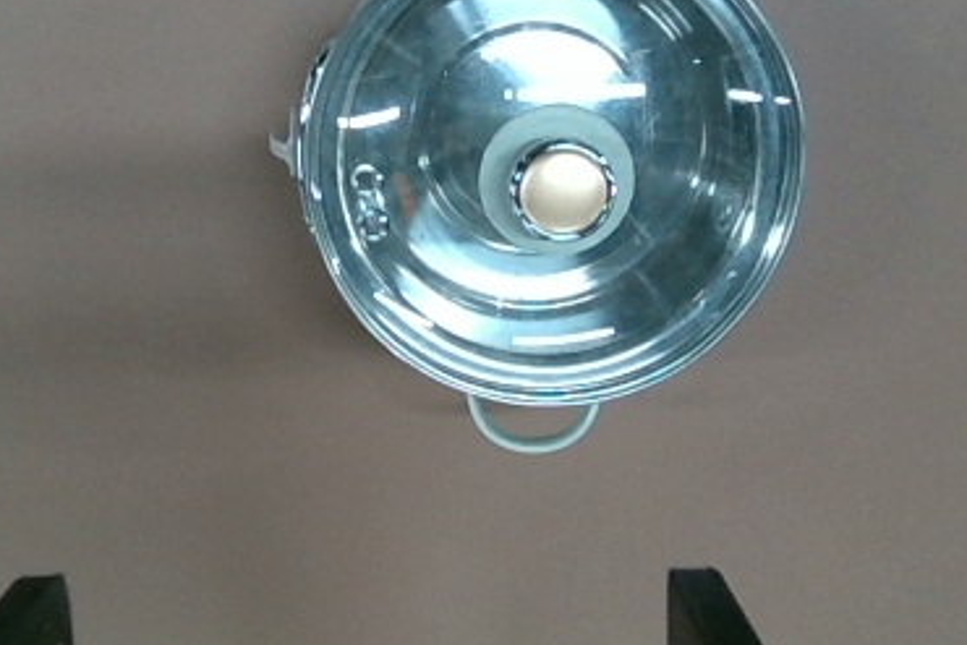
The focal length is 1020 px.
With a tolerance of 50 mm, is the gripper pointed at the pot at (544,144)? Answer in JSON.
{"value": false}

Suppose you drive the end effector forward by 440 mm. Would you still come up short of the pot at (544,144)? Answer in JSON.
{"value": false}

